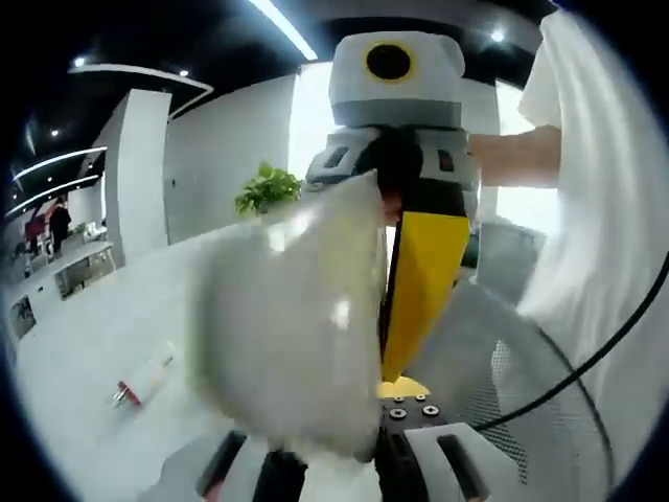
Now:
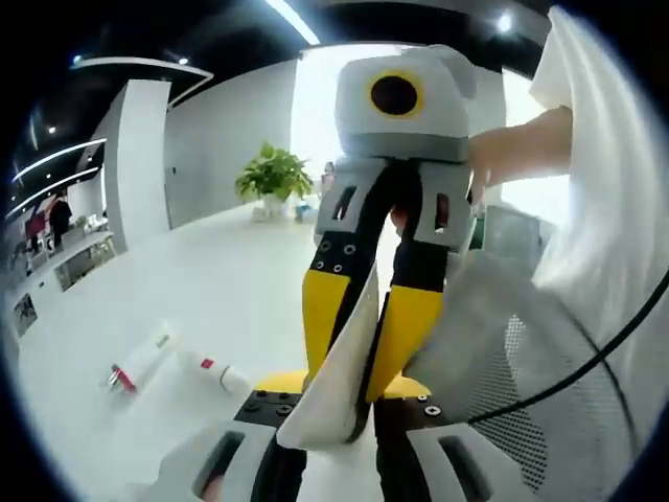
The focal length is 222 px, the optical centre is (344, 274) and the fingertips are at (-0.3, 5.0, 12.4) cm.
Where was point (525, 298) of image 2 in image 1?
[510, 325]
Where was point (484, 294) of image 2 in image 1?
[472, 319]
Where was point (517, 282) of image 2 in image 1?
[503, 311]
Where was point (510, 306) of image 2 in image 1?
[497, 333]
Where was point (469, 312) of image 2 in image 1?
[460, 333]
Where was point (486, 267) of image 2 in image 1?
[475, 295]
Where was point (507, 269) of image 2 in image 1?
[495, 297]
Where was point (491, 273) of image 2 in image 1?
[479, 300]
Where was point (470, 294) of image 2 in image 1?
[461, 317]
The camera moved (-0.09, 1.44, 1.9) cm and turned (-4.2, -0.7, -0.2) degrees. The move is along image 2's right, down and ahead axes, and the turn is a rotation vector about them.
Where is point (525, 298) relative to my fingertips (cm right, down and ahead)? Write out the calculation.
Same point in image 1: (510, 325)
Lens distortion: too large to triangulate
Estimated depth ≈ 16.4 cm
Right of the camera ≈ 17.8 cm
Down from the camera ≈ 2.4 cm
From the fingertips = (right, down, depth) - fingertips = (17.8, 2.4, 16.4) - (-0.3, 5.0, 12.4) = (18.1, -2.6, 4.0) cm
Would closing now pinch that exact spot? no
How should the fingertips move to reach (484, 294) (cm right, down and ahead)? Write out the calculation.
Same point in image 1: (472, 319)
Lens distortion: too large to triangulate
Estimated depth ≈ 21.1 cm
Right of the camera ≈ 15.5 cm
Down from the camera ≈ 2.3 cm
From the fingertips = (right, down, depth) - fingertips = (15.5, 2.3, 21.1) - (-0.3, 5.0, 12.4) = (15.8, -2.7, 8.7) cm
Would closing now pinch that exact spot? no
